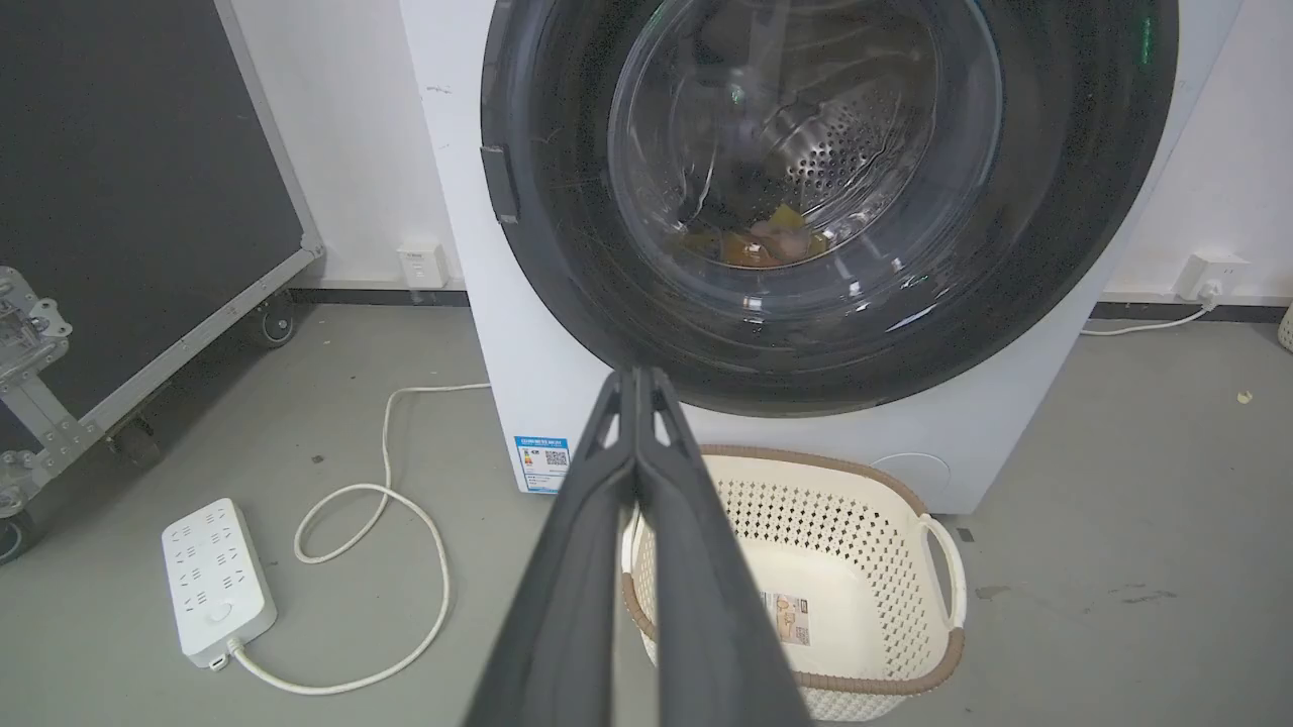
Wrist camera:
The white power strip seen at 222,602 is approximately 0.108 meters in width.
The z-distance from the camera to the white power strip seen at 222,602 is 0.583 meters.
